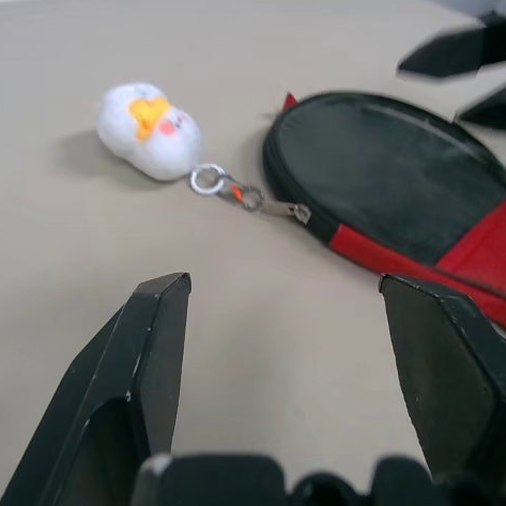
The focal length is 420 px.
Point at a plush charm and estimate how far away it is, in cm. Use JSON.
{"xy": [151, 134], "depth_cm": 23.1}
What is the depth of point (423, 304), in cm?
8.3
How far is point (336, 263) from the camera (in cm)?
23.2
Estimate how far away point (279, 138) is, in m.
0.276
